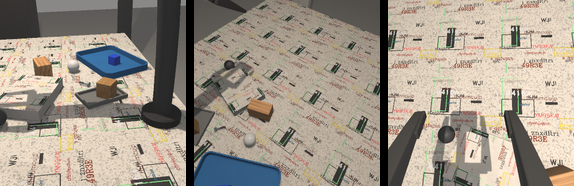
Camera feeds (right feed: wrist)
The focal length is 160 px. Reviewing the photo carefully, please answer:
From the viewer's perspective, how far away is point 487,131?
399mm

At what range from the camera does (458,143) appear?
14.57 inches

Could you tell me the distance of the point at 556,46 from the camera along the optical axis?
44.0cm

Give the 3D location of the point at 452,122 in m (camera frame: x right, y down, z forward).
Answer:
(-0.076, 0.079, 0.411)

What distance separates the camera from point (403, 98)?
17.22 inches

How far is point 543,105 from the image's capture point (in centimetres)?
40.5

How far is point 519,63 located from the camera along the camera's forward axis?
0.436 meters

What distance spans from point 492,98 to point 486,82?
0.049 meters

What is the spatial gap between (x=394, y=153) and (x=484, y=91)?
0.343 metres

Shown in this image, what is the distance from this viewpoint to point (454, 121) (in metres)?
0.411

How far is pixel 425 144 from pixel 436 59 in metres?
0.240

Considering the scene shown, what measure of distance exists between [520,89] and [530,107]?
0.174ft

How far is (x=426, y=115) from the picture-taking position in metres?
0.421

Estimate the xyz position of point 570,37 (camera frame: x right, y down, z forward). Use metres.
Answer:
(0.247, -0.152, 0.443)

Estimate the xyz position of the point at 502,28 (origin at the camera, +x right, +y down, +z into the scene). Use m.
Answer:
(0.064, -0.190, 0.465)

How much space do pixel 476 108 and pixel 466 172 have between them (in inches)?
6.01

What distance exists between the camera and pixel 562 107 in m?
0.400
